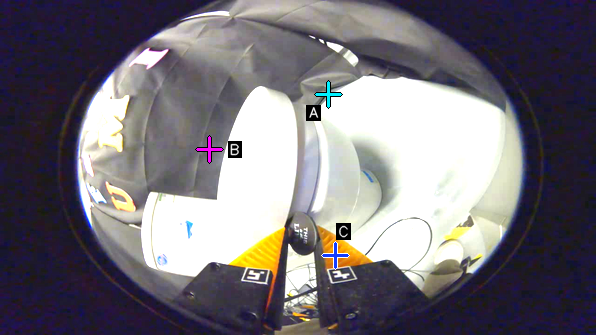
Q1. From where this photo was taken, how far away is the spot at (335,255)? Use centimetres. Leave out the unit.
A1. 8.3

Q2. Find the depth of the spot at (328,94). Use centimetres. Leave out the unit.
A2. 74.3

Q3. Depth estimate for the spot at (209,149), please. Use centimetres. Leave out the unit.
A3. 80.0

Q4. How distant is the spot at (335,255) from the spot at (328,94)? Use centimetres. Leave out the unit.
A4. 87.3

